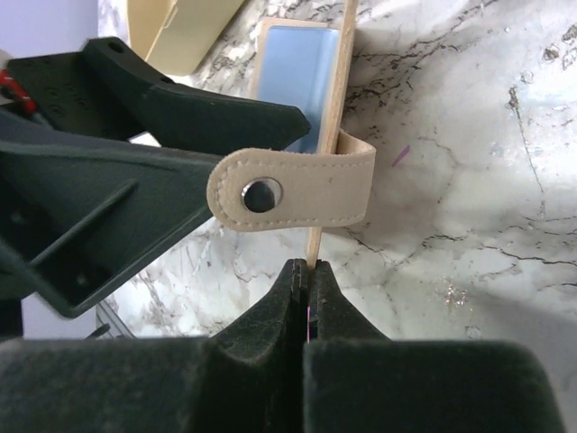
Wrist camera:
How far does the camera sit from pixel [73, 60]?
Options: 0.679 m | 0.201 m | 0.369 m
0.201 m
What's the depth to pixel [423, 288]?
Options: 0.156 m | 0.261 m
0.156 m
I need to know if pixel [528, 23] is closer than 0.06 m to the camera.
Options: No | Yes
No
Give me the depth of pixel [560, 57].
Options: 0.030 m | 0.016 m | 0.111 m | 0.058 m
0.111 m
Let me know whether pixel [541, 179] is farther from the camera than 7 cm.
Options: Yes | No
Yes
